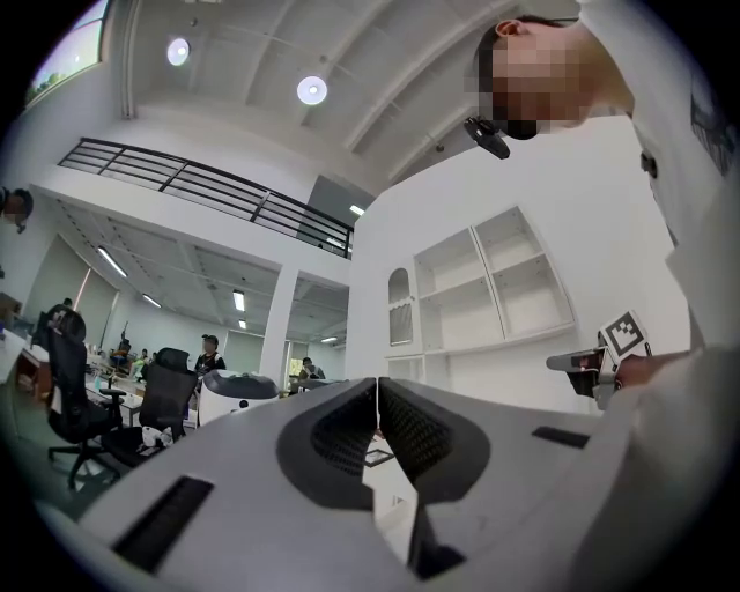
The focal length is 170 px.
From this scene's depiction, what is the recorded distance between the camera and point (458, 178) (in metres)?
1.335

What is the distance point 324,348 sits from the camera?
5.702m

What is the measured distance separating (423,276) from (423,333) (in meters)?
0.391

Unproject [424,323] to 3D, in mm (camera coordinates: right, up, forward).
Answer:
(294, -172, 962)

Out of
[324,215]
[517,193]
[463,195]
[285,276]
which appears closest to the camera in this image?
[517,193]

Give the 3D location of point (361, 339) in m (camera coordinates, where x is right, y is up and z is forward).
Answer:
(-0.133, -0.517, 1.900)

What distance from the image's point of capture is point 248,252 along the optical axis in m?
1.763

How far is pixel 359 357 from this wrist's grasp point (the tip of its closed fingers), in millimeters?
1857

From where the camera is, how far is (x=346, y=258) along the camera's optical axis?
2.655m

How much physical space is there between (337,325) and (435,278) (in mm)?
4140

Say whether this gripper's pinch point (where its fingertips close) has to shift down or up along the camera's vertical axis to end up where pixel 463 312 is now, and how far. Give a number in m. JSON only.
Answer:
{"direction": "down", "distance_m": 0.069}

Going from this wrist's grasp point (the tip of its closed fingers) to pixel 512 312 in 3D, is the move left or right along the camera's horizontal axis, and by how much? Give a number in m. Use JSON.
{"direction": "right", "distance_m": 0.738}

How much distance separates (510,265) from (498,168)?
0.994 m

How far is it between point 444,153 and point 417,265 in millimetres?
4068

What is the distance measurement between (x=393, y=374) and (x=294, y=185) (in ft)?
11.582

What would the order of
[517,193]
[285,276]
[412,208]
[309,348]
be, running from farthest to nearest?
1. [309,348]
2. [285,276]
3. [412,208]
4. [517,193]

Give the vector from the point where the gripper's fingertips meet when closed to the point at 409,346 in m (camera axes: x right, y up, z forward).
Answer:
(0.196, -0.244, 0.829)

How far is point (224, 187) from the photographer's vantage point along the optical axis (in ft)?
6.156

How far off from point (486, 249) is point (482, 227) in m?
0.187

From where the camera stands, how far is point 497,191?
3.298 feet

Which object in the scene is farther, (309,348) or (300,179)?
(309,348)

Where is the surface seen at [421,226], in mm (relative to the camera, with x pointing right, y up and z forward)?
(464, 647, 1588)

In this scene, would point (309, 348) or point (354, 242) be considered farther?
point (309, 348)

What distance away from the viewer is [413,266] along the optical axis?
1.089 metres

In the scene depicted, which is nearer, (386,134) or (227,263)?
(227,263)

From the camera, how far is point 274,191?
231.7 cm

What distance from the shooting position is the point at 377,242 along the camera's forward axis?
2.178m
